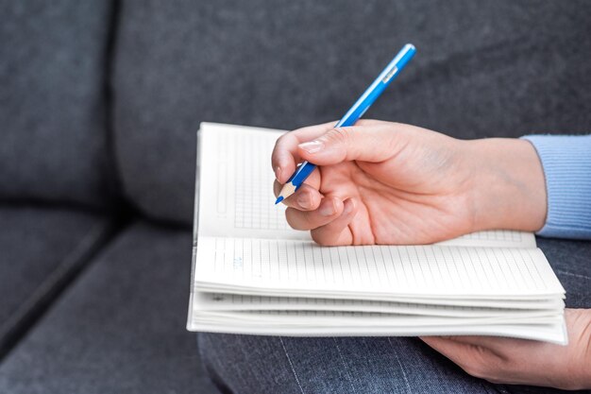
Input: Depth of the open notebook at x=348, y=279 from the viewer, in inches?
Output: 22.3 inches
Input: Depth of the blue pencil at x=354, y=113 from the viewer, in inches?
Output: 25.0 inches
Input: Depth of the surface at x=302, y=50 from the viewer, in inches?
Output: 33.2 inches
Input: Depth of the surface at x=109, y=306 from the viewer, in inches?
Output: 32.4 inches
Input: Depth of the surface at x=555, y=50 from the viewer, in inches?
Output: 30.9 inches
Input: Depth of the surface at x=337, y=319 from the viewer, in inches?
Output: 22.0 inches
